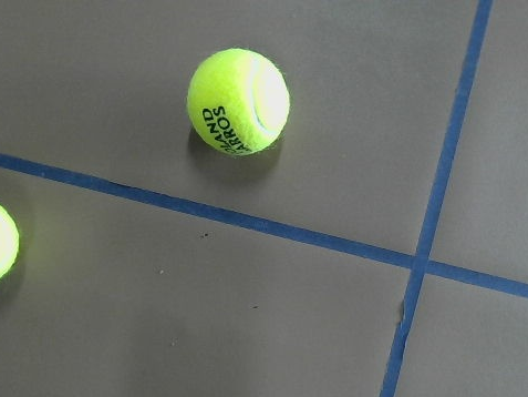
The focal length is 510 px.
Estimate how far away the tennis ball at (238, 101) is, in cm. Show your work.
Actual size: about 6.6 cm
Opposite edges: (191, 78), (284, 124)
Apparent size = sqrt((284 - 191)^2 + (124 - 78)^2) = 104 px
Distance from the camera = focal length * actual size / apparent size = 510 * 6.6 / 104 = 32.4 cm
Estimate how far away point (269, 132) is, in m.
0.335
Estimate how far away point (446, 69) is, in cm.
37.9
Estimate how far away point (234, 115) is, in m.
0.319
